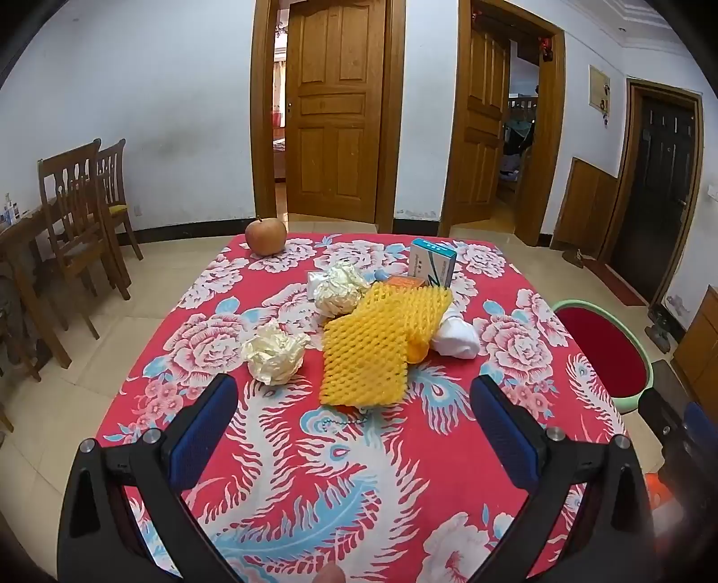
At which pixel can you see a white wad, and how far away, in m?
(456,337), 0.239 m

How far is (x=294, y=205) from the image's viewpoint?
2.235 meters

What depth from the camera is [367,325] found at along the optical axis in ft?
0.730

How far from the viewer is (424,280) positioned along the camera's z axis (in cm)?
30.3

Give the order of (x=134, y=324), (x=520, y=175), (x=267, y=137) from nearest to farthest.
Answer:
1. (x=134, y=324)
2. (x=267, y=137)
3. (x=520, y=175)

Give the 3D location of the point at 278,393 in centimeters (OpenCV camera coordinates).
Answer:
(-6.8, 8.6, 22.8)

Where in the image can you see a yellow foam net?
[377, 345]

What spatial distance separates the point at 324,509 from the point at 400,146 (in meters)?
1.870

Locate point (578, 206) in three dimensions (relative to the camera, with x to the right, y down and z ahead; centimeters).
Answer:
(200.4, -80.7, 177.5)

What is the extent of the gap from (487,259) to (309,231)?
1.649 m

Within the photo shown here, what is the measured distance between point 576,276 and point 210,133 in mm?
2890

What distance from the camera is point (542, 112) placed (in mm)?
1472

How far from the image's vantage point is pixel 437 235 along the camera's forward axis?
1.993 metres

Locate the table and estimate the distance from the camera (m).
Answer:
[449, 471], 0.171 m

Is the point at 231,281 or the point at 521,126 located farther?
the point at 521,126

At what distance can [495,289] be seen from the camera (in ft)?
1.277

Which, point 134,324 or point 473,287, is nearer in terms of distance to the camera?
point 473,287

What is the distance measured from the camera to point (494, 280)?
41.1 centimetres

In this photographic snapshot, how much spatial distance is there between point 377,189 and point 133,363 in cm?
189.9

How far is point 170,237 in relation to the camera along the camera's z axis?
6.082 feet
